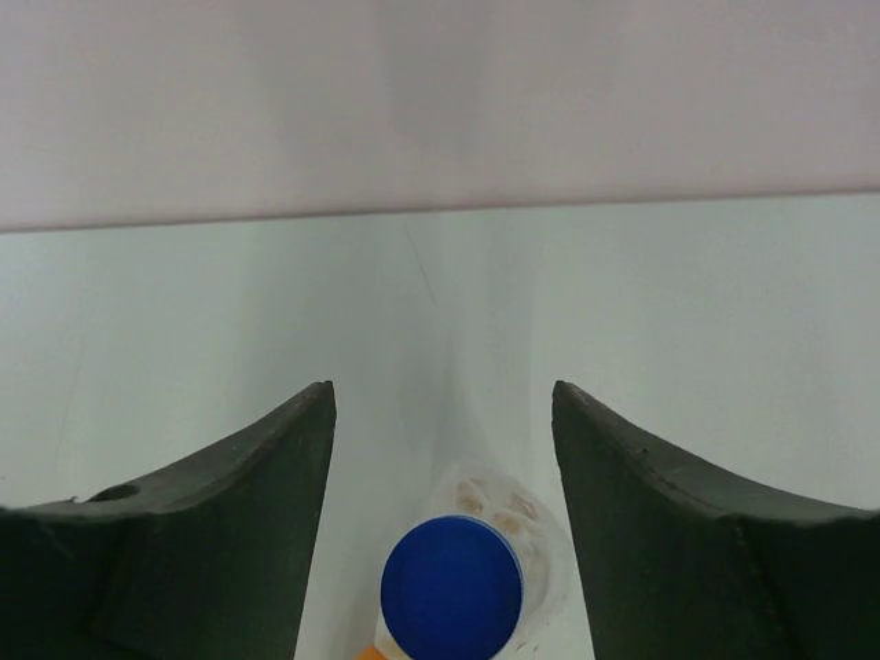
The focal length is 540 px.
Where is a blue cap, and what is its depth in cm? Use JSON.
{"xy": [450, 578], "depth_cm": 11.2}
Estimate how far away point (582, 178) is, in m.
0.371
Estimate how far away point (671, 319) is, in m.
0.372
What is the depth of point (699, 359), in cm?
36.1
